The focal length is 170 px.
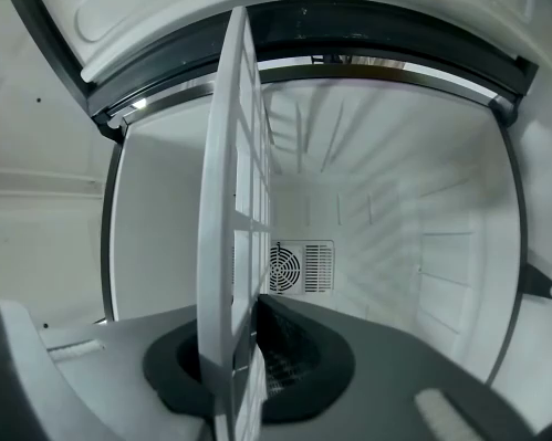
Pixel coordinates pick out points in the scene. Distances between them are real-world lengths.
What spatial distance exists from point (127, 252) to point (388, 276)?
40.5 centimetres

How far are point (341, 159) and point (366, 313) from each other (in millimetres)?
283

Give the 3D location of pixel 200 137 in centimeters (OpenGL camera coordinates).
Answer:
(-8.6, 9.6, -16.9)

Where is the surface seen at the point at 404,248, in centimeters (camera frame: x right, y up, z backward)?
(24.3, -5.3, -28.0)

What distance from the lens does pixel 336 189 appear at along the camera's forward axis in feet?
0.989

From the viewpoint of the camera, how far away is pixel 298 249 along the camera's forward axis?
304 millimetres

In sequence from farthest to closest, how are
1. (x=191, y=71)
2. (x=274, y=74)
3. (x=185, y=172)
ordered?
(x=185, y=172) → (x=274, y=74) → (x=191, y=71)

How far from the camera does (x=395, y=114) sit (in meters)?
0.131

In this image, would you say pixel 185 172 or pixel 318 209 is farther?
pixel 318 209

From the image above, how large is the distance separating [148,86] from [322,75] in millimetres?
141

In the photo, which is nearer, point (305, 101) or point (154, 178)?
point (305, 101)

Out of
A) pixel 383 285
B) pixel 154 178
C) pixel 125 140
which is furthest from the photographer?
pixel 383 285

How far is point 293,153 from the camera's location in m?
0.215

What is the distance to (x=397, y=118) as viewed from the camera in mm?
136

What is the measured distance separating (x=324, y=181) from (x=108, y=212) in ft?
1.073

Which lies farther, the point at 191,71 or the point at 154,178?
the point at 154,178

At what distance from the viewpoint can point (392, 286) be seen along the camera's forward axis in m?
0.279

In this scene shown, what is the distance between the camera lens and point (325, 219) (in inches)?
11.90

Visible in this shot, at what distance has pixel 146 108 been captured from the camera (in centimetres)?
11.7

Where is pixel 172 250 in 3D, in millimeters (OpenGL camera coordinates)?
(-148, -44, -211)

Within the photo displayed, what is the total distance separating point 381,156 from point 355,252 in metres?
0.168

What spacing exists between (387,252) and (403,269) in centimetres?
4.8

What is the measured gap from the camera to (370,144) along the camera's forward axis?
18.9 centimetres
